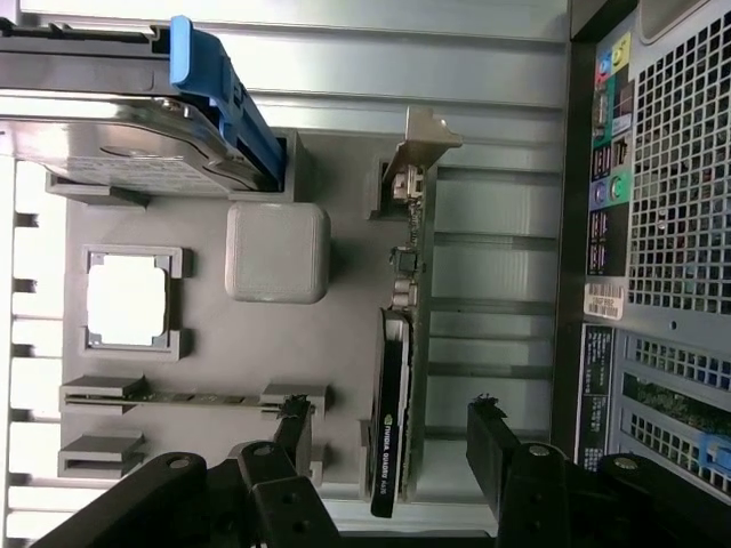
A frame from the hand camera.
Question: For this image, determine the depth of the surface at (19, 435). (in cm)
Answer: Around 27.7 centimeters

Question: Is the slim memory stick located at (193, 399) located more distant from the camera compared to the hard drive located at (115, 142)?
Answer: Yes

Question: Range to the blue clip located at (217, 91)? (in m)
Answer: Around 0.120 meters

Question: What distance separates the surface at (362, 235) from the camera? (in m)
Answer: Around 0.268 meters

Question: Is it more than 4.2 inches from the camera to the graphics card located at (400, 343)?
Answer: Yes

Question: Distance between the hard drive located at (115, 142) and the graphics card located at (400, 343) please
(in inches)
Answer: Around 5.1 inches

